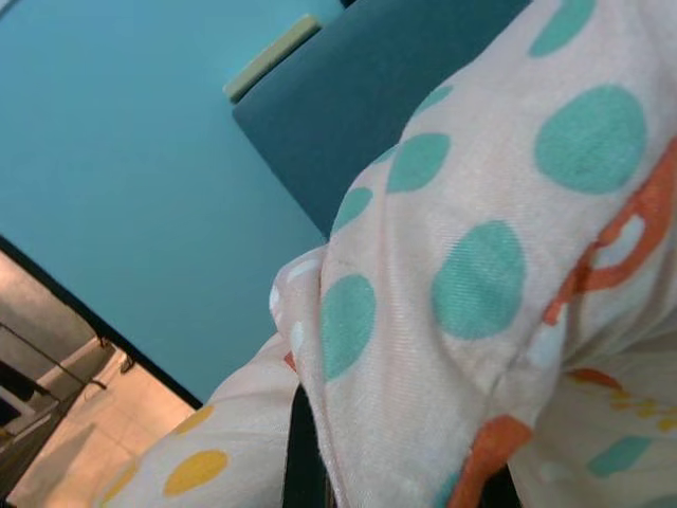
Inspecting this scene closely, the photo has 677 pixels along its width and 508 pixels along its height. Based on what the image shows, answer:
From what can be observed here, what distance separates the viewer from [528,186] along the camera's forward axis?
64 millimetres

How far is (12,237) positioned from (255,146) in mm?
402

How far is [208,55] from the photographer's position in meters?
0.547

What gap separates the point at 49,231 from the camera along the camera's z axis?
24.25 inches

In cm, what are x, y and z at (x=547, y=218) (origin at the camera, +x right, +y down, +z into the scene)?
(3.1, -0.4, 6.3)

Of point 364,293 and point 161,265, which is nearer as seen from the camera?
point 364,293

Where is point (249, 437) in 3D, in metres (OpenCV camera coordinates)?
(-0.021, 0.044, 0.100)

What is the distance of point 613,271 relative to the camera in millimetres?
70

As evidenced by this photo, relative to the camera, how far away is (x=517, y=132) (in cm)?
6.7

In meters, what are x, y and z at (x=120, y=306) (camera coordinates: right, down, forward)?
(-0.338, 0.089, 0.660)

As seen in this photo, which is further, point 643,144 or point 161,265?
point 161,265

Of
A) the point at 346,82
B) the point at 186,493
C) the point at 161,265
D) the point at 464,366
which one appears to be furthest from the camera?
the point at 161,265

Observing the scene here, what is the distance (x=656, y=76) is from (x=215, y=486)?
0.108 metres

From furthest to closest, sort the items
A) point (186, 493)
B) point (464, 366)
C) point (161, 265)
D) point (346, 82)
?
1. point (161, 265)
2. point (346, 82)
3. point (186, 493)
4. point (464, 366)

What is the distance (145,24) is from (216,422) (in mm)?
569

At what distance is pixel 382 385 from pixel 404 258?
0.76 inches

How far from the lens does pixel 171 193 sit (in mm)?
603

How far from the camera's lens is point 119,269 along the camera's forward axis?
2.097 ft

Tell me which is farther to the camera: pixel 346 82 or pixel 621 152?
pixel 346 82

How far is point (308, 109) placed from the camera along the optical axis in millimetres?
500

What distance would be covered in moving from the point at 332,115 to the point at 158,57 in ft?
0.799

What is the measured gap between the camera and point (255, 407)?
0.366 ft
